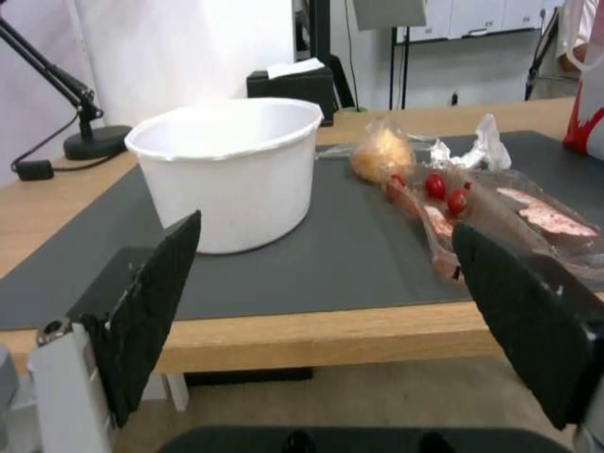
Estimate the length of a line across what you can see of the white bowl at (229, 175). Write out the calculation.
Actual size ≈ 17.9 cm
Opposite edges: (149, 190), (313, 161)
Apparent size = √((313 − 149)² + (190 − 161)²) = 167 px
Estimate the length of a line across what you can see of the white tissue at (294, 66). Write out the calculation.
Actual size ≈ 12.5 cm
Opposite edges: (267, 72), (320, 61)
Apparent size = √((320 − 267)² + (72 − 61)²) = 54 px
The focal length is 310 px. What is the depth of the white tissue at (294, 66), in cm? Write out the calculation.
Depth = focal length × actual size / apparent size = 310 × 12.5 / 54 = 71.8 cm
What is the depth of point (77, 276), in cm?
32.4
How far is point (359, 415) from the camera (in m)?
1.069
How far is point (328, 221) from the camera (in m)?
0.383
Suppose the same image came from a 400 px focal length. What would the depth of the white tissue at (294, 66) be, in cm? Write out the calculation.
Depth = focal length × actual size / apparent size = 400 × 12.5 / 54 = 92.6 cm
